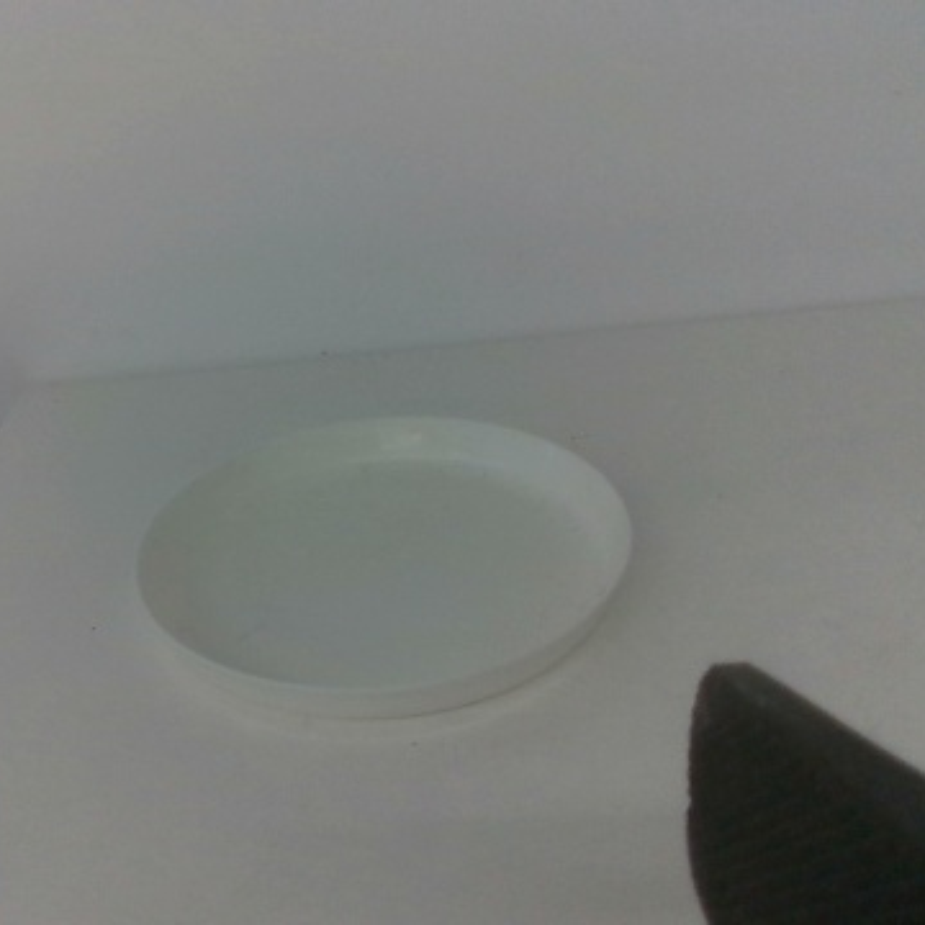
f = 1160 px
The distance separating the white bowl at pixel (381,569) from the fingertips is 32.7 centimetres.
